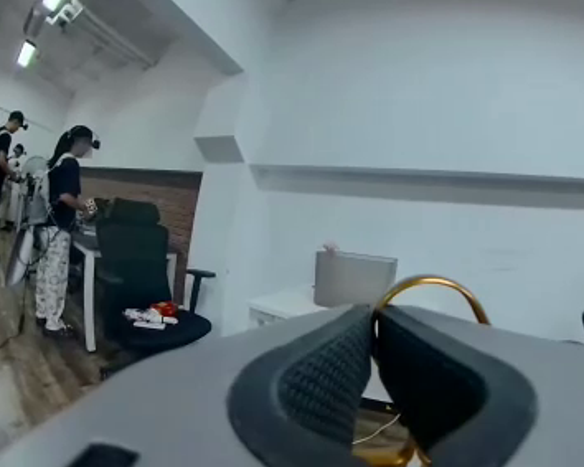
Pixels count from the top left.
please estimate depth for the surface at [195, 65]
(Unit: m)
In this image, the depth of the surface at [195, 65] is roughly 2.35 m.
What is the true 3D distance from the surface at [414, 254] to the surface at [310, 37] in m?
A string stretched from the surface at [414, 254] to the surface at [310, 37] would measure 1.80 m.
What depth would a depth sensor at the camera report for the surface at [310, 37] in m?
By my estimate, the surface at [310, 37] is 1.59 m from the camera.
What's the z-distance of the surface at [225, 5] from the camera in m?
The estimated depth of the surface at [225, 5] from the camera is 1.28 m.
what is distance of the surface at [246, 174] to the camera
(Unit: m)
The distance from the camera to the surface at [246, 174] is 1.75 m.
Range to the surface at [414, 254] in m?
The z-distance from the camera to the surface at [414, 254] is 1.32 m.
